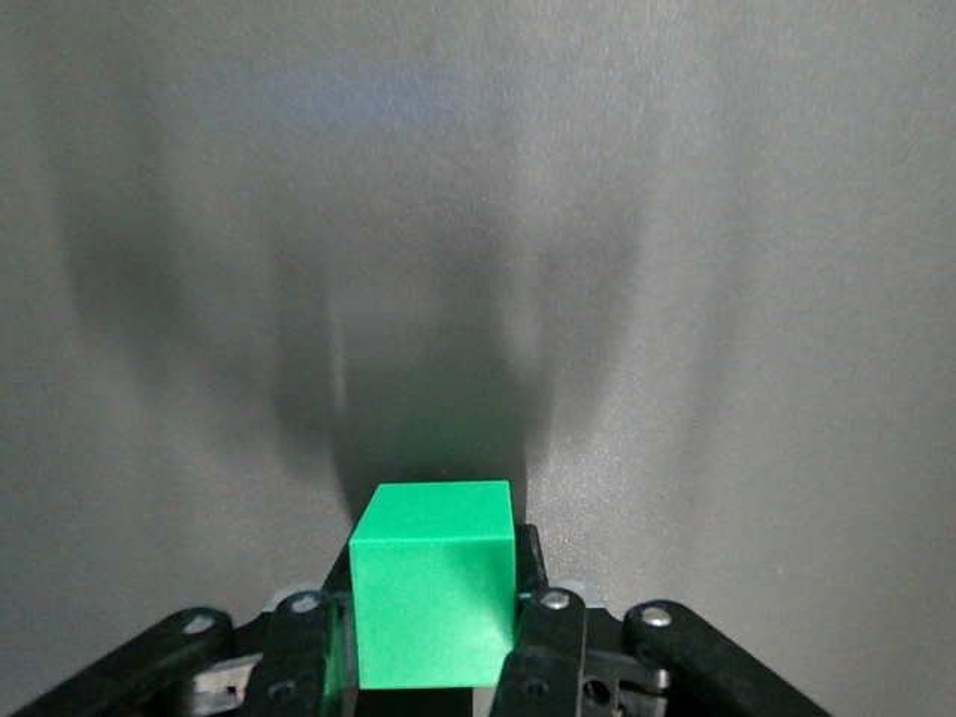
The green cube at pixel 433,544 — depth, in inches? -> 4.7 inches.
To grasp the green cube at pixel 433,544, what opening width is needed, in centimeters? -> 3.4 centimeters.
